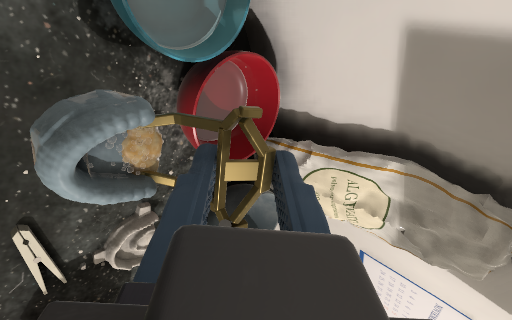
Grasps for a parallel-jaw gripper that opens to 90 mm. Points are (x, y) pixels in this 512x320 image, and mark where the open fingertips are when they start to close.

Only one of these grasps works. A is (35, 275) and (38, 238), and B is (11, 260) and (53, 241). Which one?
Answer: B

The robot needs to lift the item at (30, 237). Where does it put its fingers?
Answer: [[10, 270], [61, 245]]

